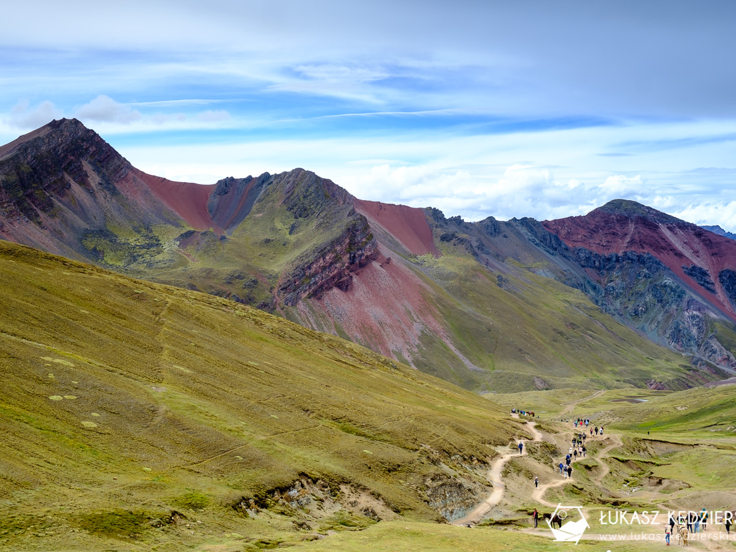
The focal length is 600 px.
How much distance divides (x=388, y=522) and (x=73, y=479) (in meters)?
32.7

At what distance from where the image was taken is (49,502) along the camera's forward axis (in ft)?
151

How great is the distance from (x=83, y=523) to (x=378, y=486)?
37.1 metres

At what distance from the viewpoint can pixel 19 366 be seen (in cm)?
6531

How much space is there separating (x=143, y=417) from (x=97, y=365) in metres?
12.9

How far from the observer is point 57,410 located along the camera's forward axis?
6085 cm

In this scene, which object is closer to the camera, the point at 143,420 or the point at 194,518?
the point at 194,518

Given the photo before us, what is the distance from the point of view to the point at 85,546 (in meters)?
42.1

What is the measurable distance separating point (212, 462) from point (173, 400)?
13576 mm

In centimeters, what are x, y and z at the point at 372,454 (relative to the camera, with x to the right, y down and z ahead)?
(51, 2363, 7940)

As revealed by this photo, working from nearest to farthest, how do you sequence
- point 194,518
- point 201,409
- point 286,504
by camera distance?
point 194,518, point 286,504, point 201,409

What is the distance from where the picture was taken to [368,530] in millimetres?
60636

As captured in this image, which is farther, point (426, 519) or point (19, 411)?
point (426, 519)

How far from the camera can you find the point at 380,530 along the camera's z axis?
60941mm

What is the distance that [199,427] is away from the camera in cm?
6869

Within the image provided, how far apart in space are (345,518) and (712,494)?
48664 millimetres

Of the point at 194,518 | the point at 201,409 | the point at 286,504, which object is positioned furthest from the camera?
the point at 201,409

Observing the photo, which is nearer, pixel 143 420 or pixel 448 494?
pixel 143 420

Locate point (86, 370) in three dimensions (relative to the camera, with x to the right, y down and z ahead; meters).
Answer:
(-33.85, 11.39, 71.28)

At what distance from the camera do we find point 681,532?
52957 mm

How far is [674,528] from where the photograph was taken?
59953mm

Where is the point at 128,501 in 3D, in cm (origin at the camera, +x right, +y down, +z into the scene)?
(-2023, 1905, 5014)

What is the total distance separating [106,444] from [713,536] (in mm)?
58299
